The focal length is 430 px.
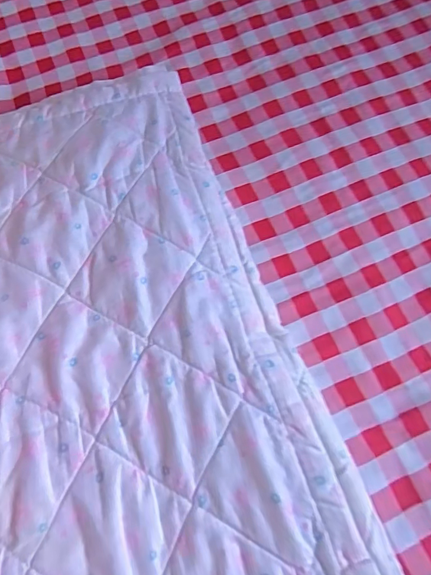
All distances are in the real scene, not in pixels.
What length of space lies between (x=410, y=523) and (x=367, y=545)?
0.358 ft

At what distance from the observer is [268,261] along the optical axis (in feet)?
1.88

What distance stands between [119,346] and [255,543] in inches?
7.80

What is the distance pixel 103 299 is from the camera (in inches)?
17.73

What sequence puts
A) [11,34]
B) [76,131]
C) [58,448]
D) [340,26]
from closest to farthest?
[58,448]
[76,131]
[11,34]
[340,26]

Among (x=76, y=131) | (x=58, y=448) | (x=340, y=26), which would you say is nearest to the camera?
(x=58, y=448)

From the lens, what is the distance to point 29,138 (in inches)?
18.69

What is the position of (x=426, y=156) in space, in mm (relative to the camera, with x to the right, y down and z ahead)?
(291, -189, 627)

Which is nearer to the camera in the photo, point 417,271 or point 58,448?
point 58,448

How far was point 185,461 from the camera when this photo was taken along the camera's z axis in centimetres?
44.0

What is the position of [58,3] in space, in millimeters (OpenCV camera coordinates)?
(-251, -455, 591)

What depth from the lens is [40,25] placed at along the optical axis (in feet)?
1.93

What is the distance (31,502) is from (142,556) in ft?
0.34

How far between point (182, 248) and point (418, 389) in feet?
1.03

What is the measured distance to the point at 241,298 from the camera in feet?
1.59

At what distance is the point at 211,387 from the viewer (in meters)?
0.46

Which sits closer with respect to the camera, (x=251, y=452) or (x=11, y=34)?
(x=251, y=452)

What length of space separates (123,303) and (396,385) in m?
0.33

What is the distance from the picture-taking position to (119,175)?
47.7 cm

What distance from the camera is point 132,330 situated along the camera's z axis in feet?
1.49

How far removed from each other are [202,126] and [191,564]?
481 mm

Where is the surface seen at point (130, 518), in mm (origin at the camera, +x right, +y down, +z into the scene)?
(-78, 191, 424)

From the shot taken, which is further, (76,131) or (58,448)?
(76,131)
